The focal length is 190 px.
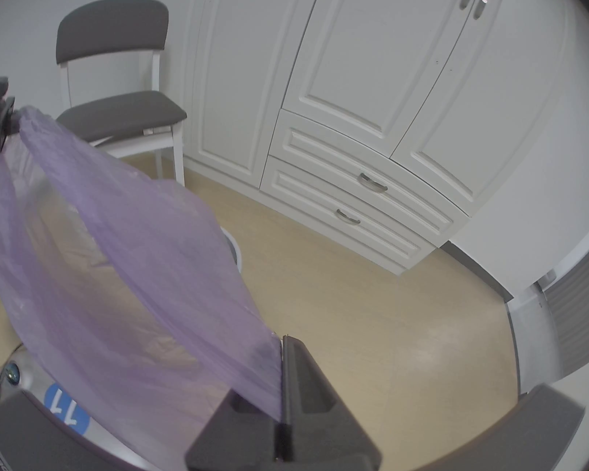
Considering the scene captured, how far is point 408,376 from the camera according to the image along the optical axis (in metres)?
0.56

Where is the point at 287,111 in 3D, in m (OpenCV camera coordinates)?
(-0.017, -0.421, 0.577)

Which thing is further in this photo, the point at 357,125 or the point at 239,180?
the point at 239,180

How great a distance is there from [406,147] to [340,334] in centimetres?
65.5

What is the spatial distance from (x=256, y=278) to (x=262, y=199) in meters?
0.40

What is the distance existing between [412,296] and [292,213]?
28.64 inches

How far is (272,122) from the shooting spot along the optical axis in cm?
61.8

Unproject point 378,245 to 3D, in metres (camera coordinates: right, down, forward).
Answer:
(0.374, 0.043, 0.809)

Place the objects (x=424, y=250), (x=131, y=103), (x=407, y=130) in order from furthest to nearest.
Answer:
(x=424, y=250), (x=407, y=130), (x=131, y=103)

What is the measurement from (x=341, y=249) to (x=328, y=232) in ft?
0.35

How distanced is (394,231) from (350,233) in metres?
0.19

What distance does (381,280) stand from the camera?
2.742 feet

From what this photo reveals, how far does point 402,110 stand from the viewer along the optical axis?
0.46 metres

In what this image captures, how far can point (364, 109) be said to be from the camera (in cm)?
50.2

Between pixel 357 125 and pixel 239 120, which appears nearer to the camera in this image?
pixel 357 125

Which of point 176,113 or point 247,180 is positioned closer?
point 176,113

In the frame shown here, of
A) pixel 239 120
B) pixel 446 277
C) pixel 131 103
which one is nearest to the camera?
pixel 131 103

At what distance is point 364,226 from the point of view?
772mm

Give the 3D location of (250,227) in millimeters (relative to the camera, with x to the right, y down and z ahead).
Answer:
(-185, -33, 783)

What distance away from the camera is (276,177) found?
0.77m

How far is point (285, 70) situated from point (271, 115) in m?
0.16

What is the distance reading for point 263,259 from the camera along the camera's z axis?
0.70m

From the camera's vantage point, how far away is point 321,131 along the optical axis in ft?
1.93
